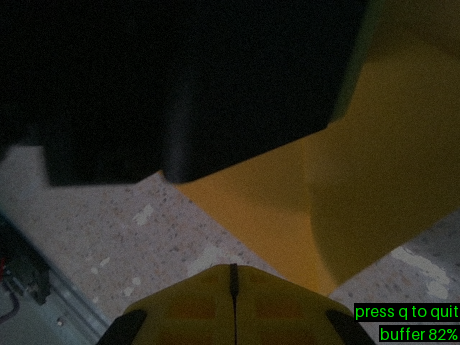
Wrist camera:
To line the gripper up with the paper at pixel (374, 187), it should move 4.9 cm to the right and 2.5 cm up.
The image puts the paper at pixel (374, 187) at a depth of 9.8 cm.
